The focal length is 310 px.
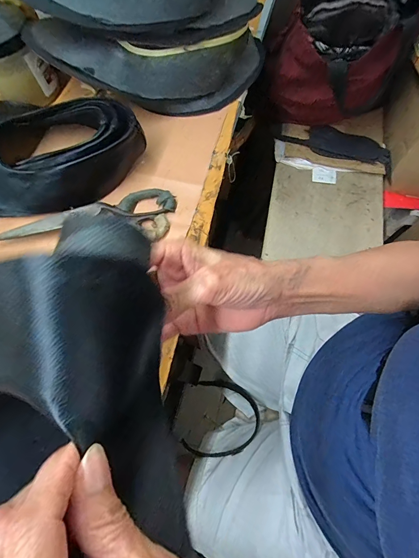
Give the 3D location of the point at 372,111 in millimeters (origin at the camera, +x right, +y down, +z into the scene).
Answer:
(376, -388, 668)

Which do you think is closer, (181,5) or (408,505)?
(408,505)

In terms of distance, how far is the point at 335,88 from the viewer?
0.541 m

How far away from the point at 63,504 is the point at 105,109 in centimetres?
36.5

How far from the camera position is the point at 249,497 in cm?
42.8

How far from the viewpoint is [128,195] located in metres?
0.398

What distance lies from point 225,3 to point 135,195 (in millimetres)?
268

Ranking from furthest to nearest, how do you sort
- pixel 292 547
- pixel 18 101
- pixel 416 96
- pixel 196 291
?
pixel 416 96
pixel 18 101
pixel 292 547
pixel 196 291

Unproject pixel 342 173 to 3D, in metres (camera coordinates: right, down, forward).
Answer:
(0.306, -0.244, 0.681)

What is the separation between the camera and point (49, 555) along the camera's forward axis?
0.111 metres

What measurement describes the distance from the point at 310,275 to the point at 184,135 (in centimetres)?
30.5

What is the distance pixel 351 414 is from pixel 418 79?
2.116 feet

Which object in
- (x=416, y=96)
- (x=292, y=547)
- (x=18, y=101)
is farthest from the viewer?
(x=416, y=96)

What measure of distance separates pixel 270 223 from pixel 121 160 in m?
0.351

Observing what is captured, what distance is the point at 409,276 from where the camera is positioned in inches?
10.31

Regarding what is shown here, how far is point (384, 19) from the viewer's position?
539 millimetres

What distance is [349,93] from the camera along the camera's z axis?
0.567 m

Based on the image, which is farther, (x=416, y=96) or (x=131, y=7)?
(x=416, y=96)

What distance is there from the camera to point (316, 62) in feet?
1.604

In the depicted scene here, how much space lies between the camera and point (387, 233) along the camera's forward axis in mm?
824

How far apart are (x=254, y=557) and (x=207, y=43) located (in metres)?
0.650

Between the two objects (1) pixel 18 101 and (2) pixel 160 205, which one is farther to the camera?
(1) pixel 18 101

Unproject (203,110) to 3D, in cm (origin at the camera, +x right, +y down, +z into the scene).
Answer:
(-0.7, -24.7, 44.5)
